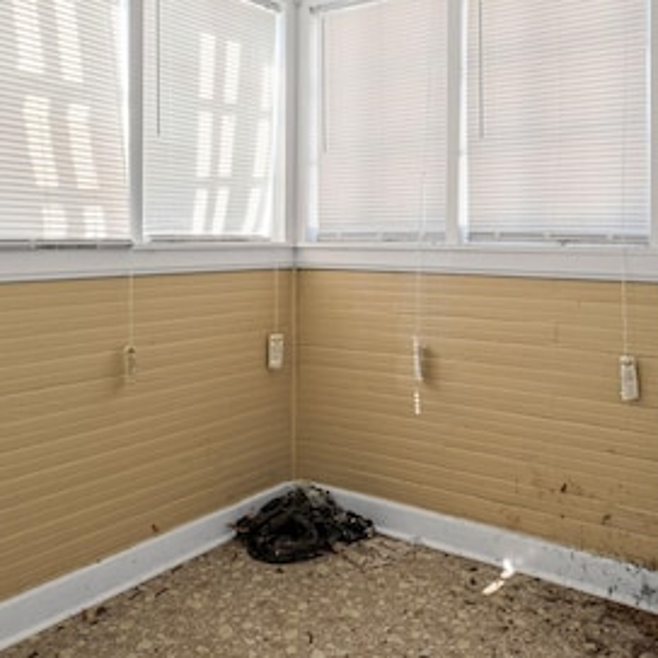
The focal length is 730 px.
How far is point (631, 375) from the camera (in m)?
2.59
